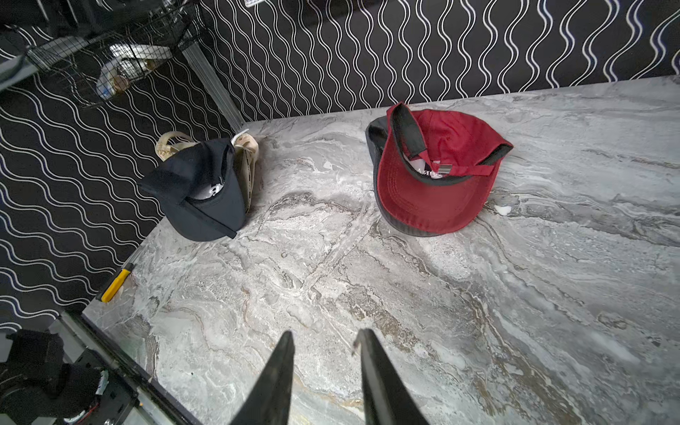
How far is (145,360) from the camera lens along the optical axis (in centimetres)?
41.8

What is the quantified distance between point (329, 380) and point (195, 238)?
0.426m

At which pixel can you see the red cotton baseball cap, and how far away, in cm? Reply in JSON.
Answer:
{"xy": [434, 191], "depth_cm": 40.0}

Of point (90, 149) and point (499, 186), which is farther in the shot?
point (90, 149)

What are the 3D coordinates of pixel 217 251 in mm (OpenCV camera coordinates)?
(-249, 91, 530)

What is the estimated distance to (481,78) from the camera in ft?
1.785

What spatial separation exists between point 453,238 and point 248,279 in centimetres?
36.8

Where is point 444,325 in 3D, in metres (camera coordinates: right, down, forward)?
(0.146, 0.139, 0.301)

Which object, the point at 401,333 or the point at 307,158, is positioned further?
the point at 307,158

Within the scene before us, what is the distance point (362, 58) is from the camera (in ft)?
2.052

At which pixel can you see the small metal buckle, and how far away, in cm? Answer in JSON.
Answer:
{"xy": [443, 170], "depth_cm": 41.1}

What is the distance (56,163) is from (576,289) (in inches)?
39.12

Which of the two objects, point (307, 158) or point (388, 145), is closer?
point (388, 145)

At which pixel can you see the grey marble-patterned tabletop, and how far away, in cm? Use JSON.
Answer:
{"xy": [367, 280], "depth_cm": 37.3}

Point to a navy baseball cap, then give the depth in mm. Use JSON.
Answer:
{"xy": [205, 198], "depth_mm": 528}

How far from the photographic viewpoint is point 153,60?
23.32 inches

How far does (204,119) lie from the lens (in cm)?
88.3

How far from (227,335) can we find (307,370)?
0.159 metres

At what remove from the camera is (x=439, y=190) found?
0.397 metres

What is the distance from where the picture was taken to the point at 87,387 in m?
0.383

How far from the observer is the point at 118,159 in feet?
2.170

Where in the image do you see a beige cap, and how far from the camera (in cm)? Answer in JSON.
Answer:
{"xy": [244, 162], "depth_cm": 58.1}
